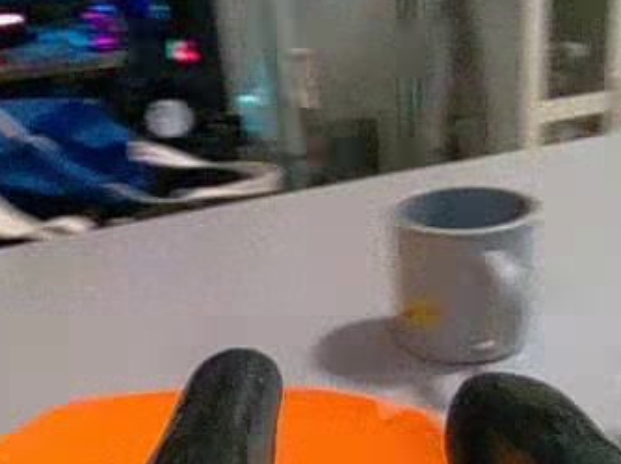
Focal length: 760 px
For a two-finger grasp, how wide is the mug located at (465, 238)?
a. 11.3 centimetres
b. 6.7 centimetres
b
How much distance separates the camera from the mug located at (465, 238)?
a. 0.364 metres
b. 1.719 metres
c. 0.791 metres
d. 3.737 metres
a
